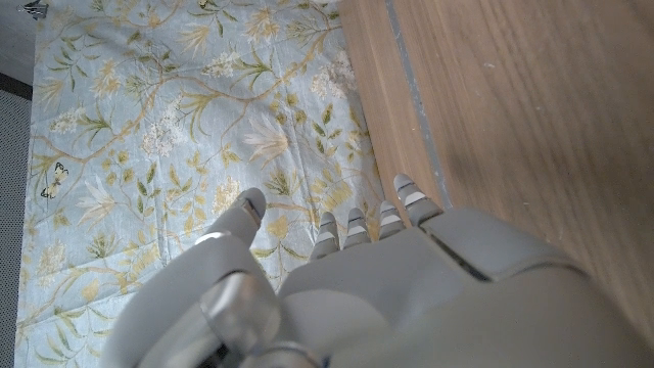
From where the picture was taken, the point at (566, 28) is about 10.0 cm away.
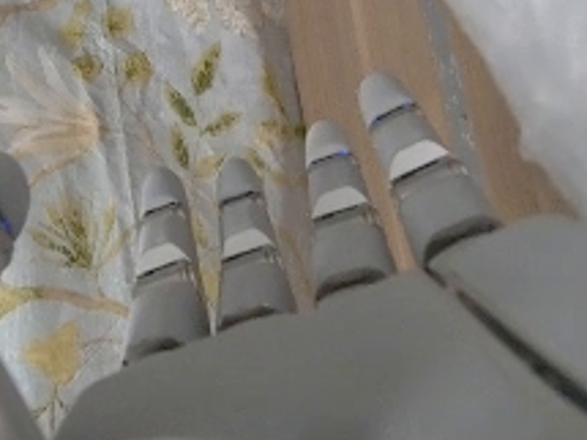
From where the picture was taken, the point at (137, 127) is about 51.1 cm away.
